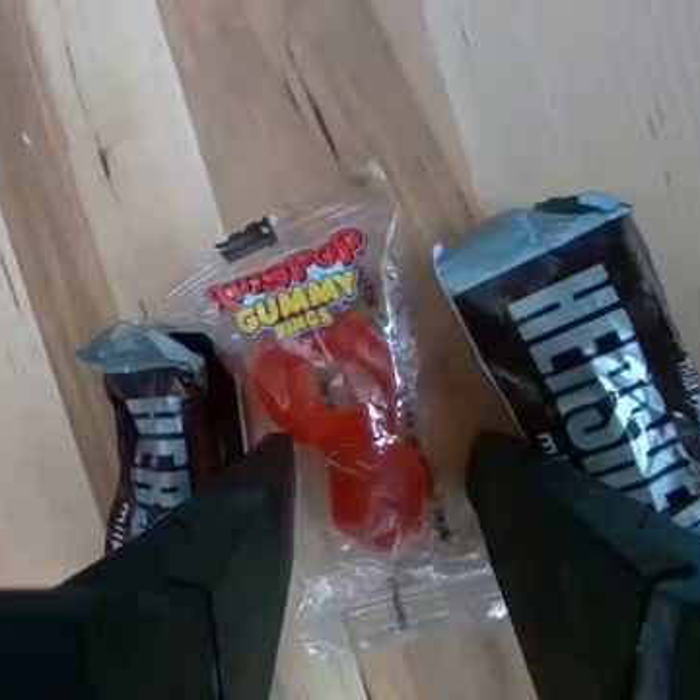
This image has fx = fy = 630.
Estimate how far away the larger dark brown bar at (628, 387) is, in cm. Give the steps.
Actual size ≈ 2.3 cm
Edges: (523, 432), (689, 361)
Size in the image = √((689 − 523)² + (432 − 361)²) = 181 px
Distance from the camera = focal length × actual size / size in the image = 630 × 2.3 / 181 = 8.0 cm
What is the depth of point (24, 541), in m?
0.122
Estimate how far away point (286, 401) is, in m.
0.100
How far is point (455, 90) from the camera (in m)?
0.093
